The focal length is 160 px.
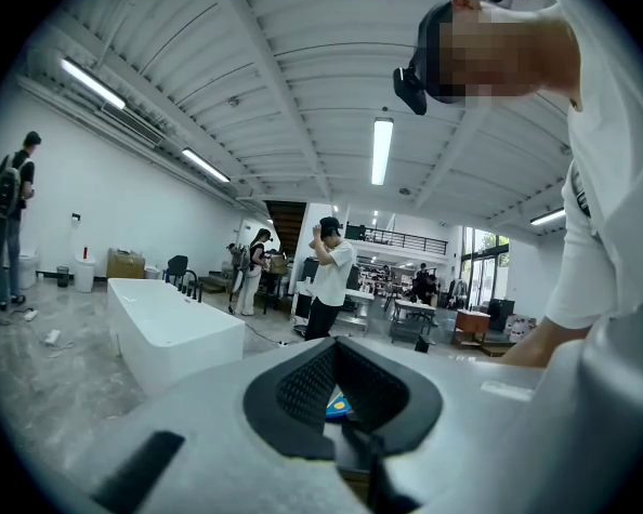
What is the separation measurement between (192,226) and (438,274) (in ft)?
24.216

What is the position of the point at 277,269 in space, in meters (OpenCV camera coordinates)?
(-1.017, 0.299, 3.712)

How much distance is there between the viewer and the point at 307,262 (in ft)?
12.234

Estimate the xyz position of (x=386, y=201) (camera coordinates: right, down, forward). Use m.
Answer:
(1.435, -1.229, 3.335)

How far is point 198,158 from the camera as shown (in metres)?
2.302

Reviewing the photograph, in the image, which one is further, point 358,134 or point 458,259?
point 458,259

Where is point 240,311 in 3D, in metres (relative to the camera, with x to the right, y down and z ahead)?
(-1.531, 1.017, 2.837)

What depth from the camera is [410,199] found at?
3.159m

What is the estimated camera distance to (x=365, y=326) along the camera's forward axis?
299.0 centimetres

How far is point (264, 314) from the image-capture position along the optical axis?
3.117m

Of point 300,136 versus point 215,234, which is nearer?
point 300,136

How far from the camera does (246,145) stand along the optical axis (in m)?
2.428

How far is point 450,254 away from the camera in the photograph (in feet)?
14.233

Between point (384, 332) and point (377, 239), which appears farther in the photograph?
point (377, 239)

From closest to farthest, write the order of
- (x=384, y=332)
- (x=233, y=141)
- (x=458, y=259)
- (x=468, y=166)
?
(x=468, y=166), (x=233, y=141), (x=384, y=332), (x=458, y=259)

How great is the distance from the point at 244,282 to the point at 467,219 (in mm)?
4864

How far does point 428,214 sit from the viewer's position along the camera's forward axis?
10.191 ft

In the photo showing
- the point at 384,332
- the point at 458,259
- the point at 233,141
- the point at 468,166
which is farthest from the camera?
the point at 458,259

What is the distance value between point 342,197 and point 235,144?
2.419 m

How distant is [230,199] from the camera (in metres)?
4.306

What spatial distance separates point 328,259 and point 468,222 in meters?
3.594

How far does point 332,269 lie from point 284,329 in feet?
5.606

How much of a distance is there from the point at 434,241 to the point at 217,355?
5811mm
